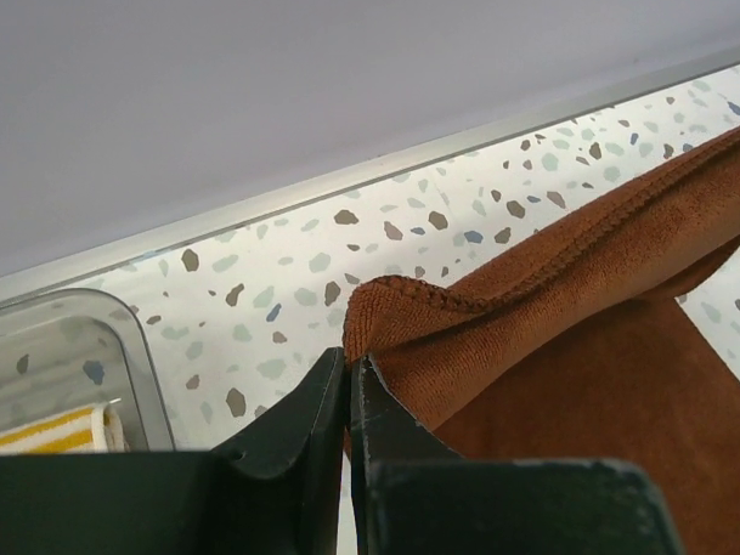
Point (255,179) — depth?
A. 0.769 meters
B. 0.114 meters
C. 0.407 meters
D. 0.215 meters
C. 0.407 meters
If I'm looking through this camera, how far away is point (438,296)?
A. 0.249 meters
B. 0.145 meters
B. 0.145 meters
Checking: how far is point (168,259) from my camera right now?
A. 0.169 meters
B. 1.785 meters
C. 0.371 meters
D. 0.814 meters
C. 0.371 meters
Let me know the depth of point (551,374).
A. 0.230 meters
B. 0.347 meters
B. 0.347 meters
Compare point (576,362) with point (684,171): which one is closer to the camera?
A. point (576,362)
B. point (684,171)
B. point (684,171)
